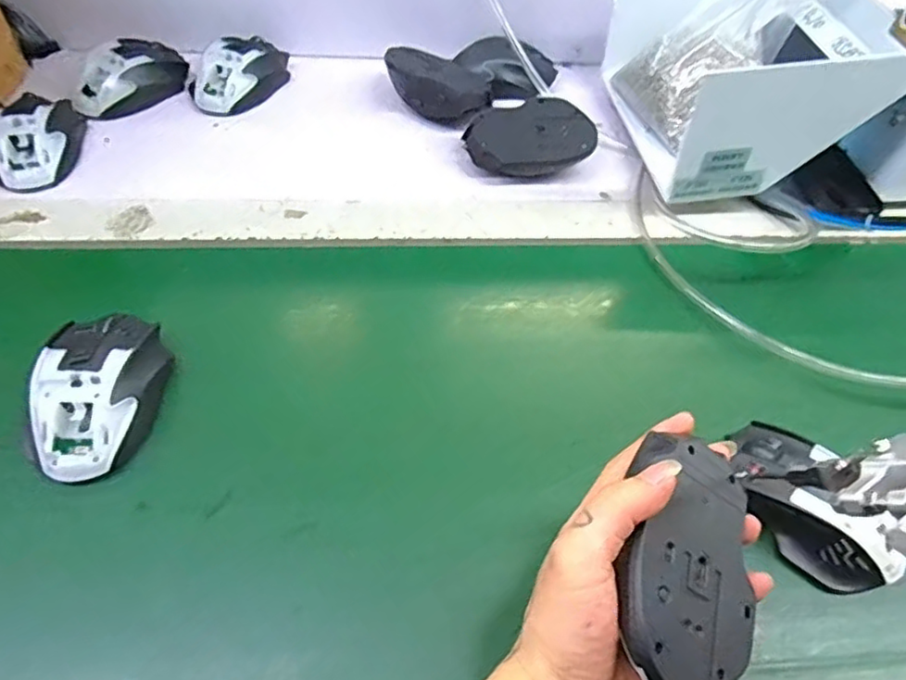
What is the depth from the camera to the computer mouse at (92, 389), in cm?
39.9
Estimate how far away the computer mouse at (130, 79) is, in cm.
61.3
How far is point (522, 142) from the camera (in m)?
0.56
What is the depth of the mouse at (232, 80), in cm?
63.3
